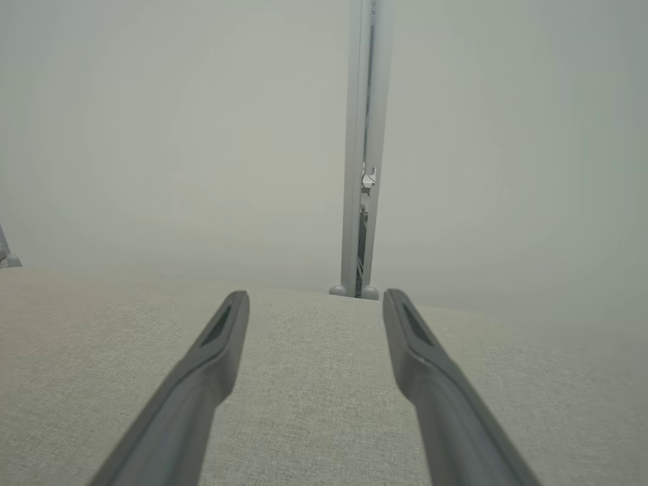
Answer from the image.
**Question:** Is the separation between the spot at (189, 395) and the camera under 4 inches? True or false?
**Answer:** True.

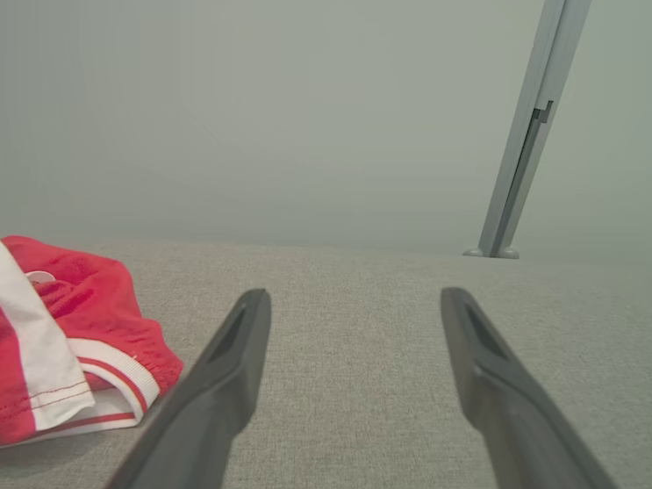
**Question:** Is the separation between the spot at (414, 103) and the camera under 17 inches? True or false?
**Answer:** False.

